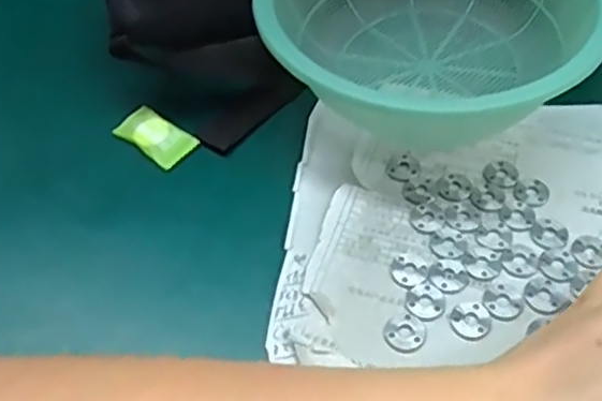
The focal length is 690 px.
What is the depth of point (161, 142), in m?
0.37
